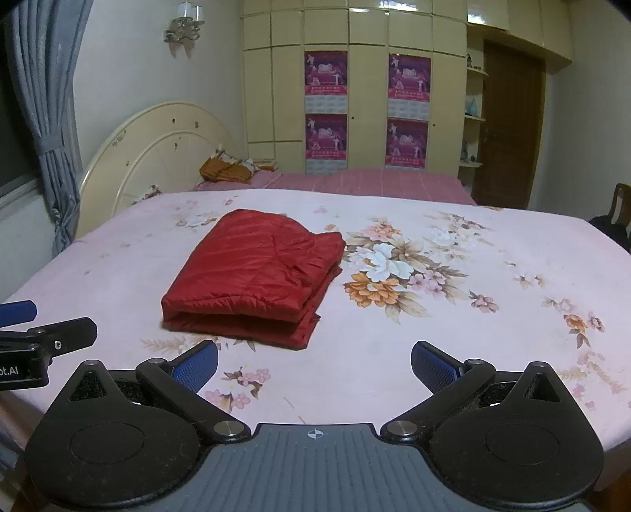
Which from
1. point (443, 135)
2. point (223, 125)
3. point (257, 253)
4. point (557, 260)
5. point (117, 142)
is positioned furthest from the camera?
point (443, 135)

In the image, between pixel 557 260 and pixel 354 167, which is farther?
pixel 354 167

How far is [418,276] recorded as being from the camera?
1.697ft

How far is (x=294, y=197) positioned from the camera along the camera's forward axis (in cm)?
85.6

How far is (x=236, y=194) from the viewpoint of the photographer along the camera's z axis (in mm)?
881

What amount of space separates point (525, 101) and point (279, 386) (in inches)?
143.84

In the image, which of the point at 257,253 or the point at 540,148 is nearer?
the point at 257,253

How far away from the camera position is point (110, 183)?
1.07 metres

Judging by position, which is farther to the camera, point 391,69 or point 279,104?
point 279,104

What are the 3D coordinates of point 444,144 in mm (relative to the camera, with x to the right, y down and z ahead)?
(1168, -1169, 2351)

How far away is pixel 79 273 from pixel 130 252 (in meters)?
0.14

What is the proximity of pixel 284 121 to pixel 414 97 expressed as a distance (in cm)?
120.3

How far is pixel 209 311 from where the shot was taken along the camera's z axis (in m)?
0.37

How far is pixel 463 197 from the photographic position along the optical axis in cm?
166.8

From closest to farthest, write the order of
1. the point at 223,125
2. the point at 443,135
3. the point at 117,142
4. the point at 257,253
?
1. the point at 257,253
2. the point at 117,142
3. the point at 223,125
4. the point at 443,135

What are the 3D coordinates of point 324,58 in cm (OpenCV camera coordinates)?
(6.5, -186.9, 208.6)

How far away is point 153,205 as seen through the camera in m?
0.86

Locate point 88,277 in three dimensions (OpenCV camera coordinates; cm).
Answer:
(-49.7, 1.4, 49.9)

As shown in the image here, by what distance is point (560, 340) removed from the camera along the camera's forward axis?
34.1 centimetres

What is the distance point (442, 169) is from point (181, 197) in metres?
2.39

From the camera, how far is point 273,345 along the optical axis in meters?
0.38

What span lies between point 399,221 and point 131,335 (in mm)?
640

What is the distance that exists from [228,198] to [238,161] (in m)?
1.36
